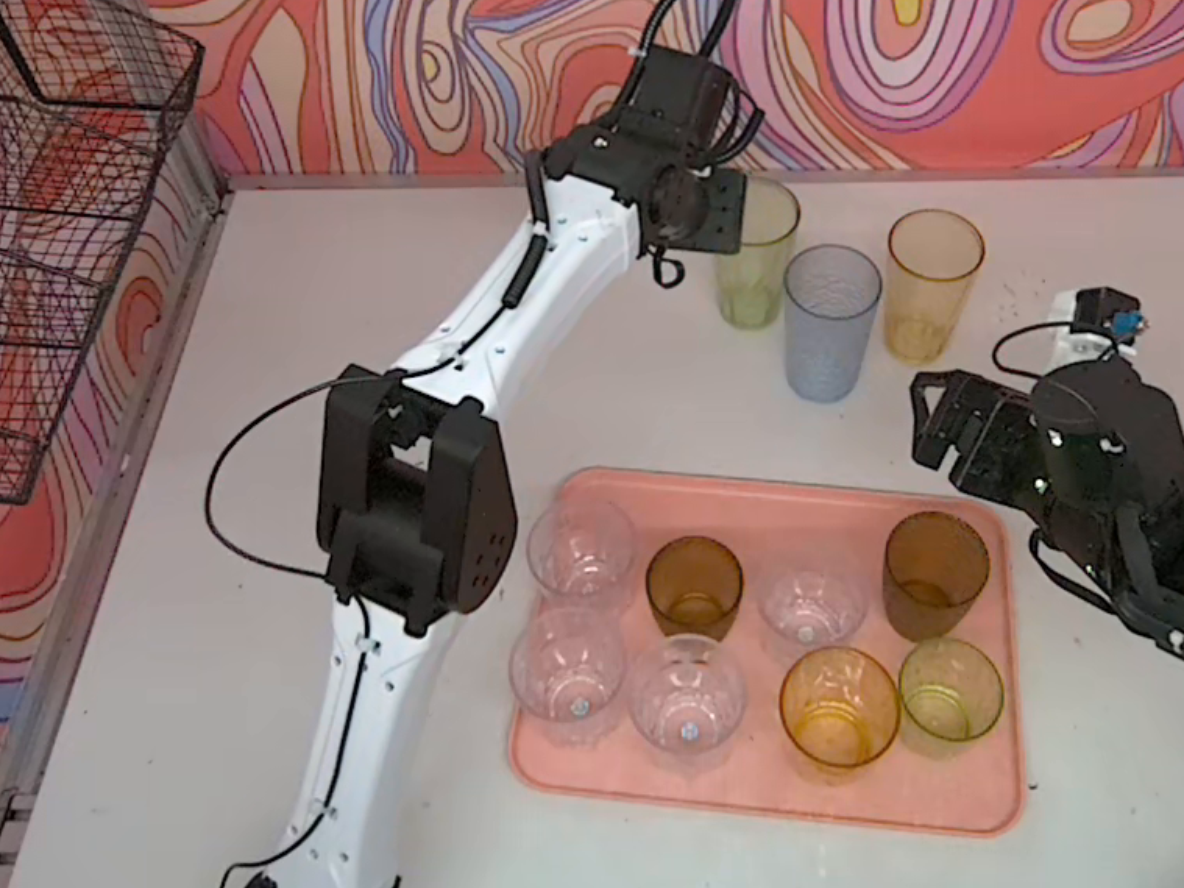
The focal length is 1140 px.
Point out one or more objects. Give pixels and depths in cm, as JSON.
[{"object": "brown short cup", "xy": [694, 578], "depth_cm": 87.2}, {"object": "tall orange cup", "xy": [933, 255], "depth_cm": 98.9}]
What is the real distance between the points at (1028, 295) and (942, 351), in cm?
12.7
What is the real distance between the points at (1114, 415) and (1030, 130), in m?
0.738
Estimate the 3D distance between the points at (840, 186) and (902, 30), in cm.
19.9
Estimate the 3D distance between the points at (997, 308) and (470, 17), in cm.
58.9
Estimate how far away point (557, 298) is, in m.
0.653
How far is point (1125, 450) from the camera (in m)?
0.560
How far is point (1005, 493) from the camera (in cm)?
70.6
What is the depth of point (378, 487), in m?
0.616
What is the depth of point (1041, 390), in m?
0.605
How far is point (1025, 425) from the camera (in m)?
0.693
